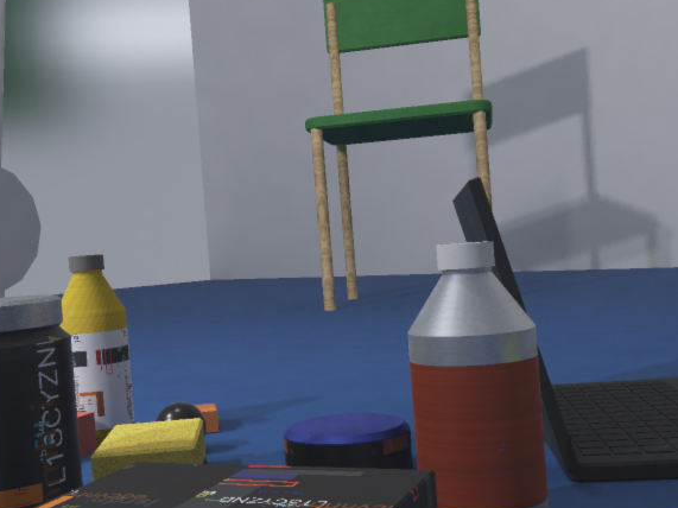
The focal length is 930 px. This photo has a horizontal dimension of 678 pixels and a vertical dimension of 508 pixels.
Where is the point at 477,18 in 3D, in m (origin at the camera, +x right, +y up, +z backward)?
(0.372, 0.632, -2.530)

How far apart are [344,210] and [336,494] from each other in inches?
90.59

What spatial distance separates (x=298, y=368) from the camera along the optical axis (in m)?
1.197

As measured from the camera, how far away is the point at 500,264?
1.882 ft

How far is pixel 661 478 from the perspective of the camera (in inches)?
22.38

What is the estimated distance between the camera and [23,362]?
404 mm

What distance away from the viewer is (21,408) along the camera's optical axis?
0.402 metres

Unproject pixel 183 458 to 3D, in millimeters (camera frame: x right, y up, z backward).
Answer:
(-99, -131, -589)

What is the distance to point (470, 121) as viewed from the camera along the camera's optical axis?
230.8cm

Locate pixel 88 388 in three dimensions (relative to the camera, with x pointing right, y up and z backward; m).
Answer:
(-0.211, -0.114, -0.773)

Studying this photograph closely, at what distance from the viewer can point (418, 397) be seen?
492 millimetres

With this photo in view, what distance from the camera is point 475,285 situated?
486 mm

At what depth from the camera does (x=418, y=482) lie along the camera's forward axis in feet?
0.987
